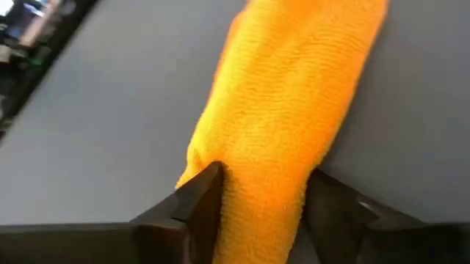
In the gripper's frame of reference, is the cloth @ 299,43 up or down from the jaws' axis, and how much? It's 5.7 cm up.
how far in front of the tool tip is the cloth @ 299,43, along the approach Around 2.1 cm forward.
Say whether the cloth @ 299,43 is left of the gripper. no
